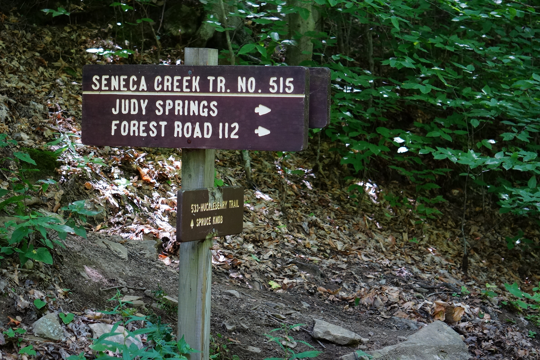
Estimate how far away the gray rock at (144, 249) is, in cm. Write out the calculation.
Endpoints: (127, 242), (156, 242)
Actual size ≈ 27.4 cm
Size in pixels = 156 − 127 = 29 px
Focal length ≈ 480 px
Depth = focal length × actual size ÷ size in pixels = 480 × 27.4 ÷ 29 = 453.5 cm
